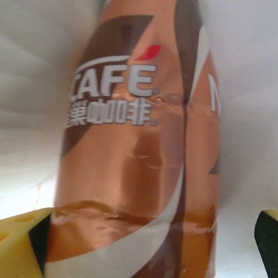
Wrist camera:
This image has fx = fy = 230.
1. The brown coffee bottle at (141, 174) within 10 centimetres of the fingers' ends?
Yes.
